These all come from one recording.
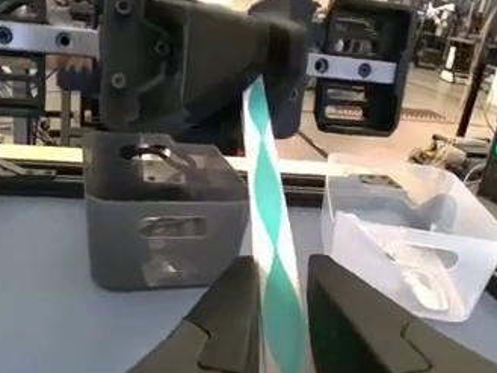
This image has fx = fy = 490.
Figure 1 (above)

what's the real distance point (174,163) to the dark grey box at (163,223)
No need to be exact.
About 187 millimeters apart.

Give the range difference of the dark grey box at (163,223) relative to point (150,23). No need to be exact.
211 millimeters farther.

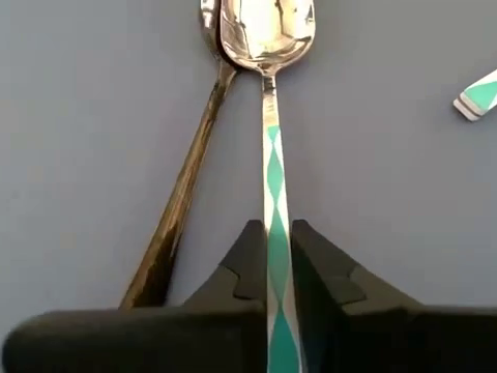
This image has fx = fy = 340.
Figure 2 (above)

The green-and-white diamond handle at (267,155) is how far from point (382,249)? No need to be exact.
Close to 50 millimeters.

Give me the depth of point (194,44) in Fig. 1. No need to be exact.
Looks like 148 millimeters.

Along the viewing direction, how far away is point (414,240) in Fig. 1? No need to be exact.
Estimated at 391 millimeters.

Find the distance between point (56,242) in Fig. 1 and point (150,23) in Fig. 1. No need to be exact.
About 347 millimeters, straight-line.

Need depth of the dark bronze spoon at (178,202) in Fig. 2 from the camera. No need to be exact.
It's 115 millimeters away.

